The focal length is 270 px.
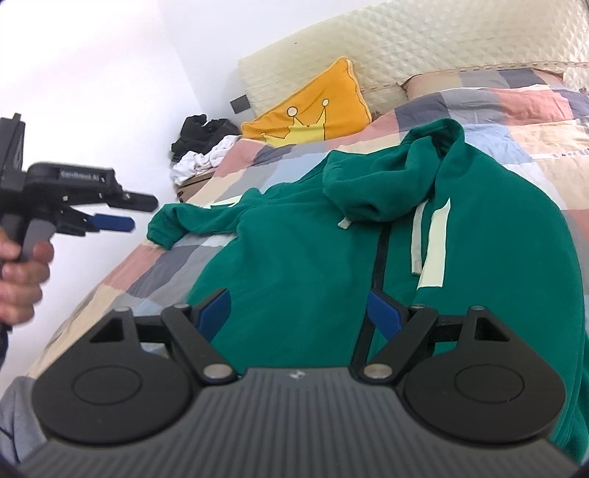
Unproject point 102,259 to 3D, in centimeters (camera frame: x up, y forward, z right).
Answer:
(-15.9, 114.3, -101.8)

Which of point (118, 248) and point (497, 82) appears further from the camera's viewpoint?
point (118, 248)

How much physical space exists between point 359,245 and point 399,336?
30.6cm

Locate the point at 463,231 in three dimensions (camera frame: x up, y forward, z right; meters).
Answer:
(-0.003, 0.281, 0.193)

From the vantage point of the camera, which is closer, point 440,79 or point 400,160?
point 400,160

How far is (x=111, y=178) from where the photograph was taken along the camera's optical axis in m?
0.163

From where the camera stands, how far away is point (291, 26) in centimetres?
109.5

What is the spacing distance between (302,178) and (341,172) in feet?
0.805

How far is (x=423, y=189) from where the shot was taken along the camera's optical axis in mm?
381

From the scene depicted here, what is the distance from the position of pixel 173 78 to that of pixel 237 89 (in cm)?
47.0

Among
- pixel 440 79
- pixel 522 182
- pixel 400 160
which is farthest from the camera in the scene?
pixel 440 79

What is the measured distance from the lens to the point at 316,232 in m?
0.419

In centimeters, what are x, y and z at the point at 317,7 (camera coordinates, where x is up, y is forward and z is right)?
(105.2, 98.5, 8.5)

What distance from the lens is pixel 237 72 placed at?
1.397m

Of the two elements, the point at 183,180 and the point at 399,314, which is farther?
the point at 183,180

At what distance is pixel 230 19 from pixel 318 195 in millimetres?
1347

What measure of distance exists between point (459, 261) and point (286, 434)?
268 mm

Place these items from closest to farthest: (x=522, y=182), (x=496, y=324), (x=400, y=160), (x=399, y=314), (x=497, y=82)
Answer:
(x=496, y=324), (x=399, y=314), (x=522, y=182), (x=400, y=160), (x=497, y=82)

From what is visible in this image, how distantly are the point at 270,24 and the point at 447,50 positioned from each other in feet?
2.909

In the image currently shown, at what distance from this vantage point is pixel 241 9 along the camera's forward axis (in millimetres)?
1119

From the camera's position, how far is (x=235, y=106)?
155.8 centimetres

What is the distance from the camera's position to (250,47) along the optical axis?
126.0cm

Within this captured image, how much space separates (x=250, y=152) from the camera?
1095 millimetres
